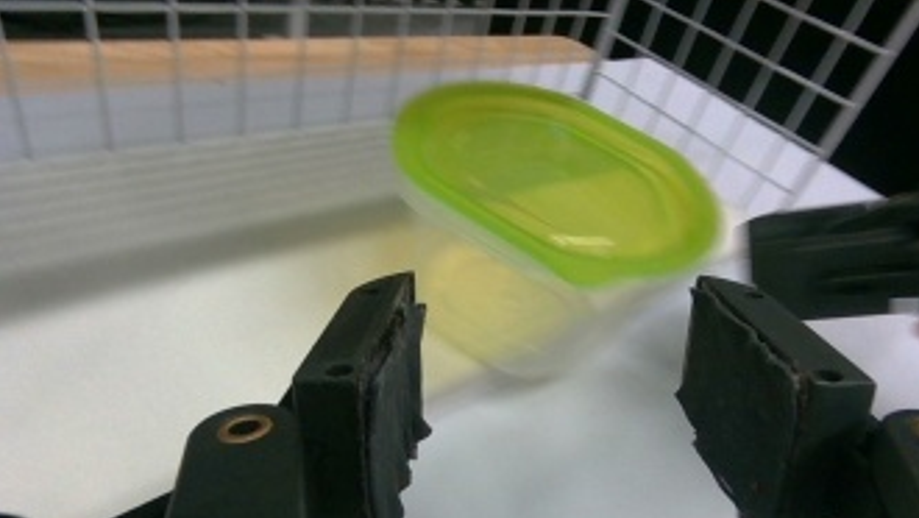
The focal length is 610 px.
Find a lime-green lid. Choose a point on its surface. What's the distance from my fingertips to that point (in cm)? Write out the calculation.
Where the fingertips would meet: at (550, 344), depth ≈ 11.4 cm
Lime-green lid: at (566, 185), depth ≈ 21.0 cm
Forward = object depth − fingertip depth = 21.0 − 11.4 = 9.6 cm
Right of the fingertips ≈ 1.4 cm
Down from the fingertips ≈ -4.9 cm
Distance = √(forward² + right² + down²) = √(9.6² + 1.4² + (-4.9)²) = 10.9 cm
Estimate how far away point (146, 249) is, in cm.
20.1
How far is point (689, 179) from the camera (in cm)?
21.1
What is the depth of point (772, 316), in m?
0.089
